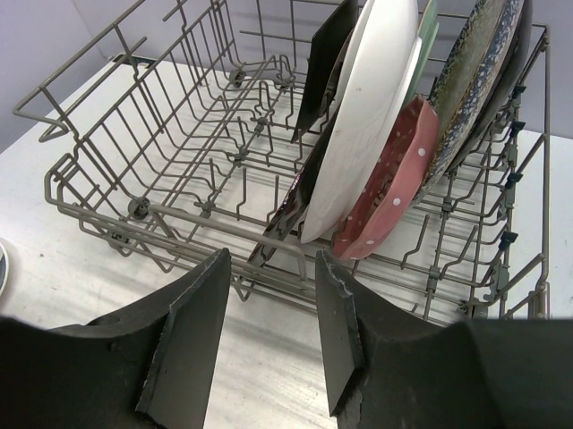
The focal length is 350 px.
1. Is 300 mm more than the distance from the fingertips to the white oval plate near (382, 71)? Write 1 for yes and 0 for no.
1
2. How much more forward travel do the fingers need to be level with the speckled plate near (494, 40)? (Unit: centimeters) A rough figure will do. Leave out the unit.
17
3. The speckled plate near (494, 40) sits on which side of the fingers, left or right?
right
